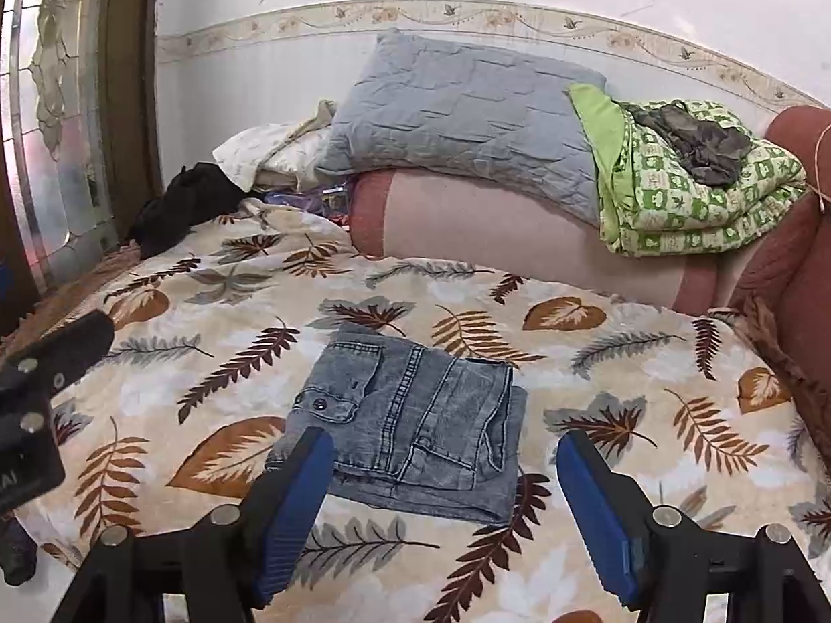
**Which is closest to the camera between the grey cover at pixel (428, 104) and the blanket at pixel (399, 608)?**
the blanket

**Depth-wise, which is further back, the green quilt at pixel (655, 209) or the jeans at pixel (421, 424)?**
the green quilt

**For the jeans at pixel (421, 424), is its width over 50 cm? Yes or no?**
no

